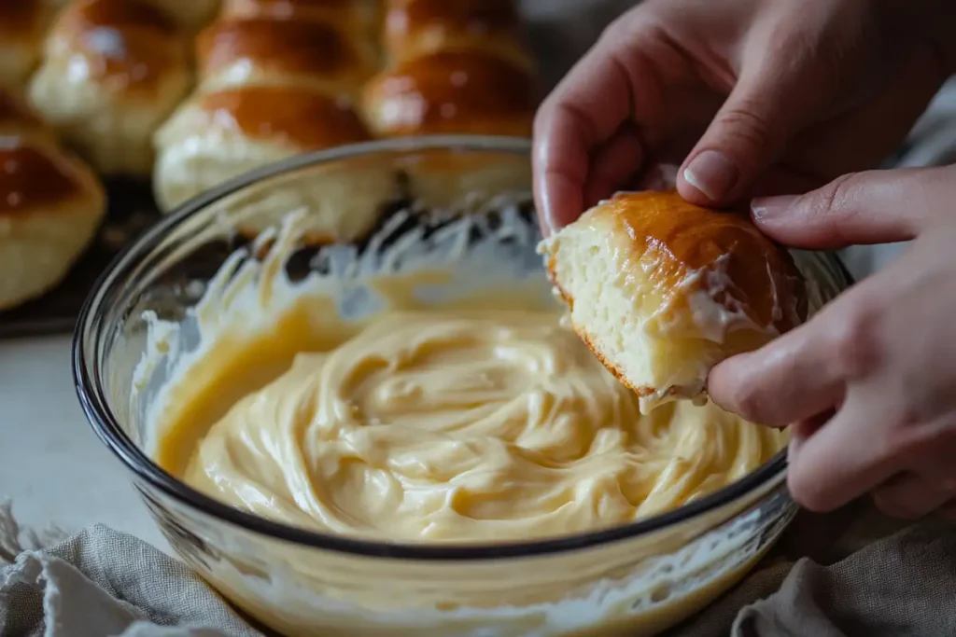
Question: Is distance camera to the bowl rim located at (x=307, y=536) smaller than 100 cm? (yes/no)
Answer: yes

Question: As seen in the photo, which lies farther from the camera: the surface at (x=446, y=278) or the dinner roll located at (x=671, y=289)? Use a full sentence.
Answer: Checking the surface at (x=446, y=278) against the dinner roll located at (x=671, y=289), the farther from the camera turns out to be the surface at (x=446, y=278).

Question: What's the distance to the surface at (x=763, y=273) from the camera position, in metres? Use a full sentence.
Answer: The distance between the lens and the surface at (x=763, y=273) is 0.439 m.

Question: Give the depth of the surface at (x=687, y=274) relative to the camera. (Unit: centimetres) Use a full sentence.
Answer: The distance between the lens and the surface at (x=687, y=274) is 42.7 cm.

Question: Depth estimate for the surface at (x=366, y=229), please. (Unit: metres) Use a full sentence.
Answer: Seen from the camera, the surface at (x=366, y=229) lies at a depth of 0.611 m.

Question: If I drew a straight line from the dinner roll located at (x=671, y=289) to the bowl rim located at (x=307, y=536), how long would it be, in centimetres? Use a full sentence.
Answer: Between the dinner roll located at (x=671, y=289) and the bowl rim located at (x=307, y=536), the distance is 11.9 cm.

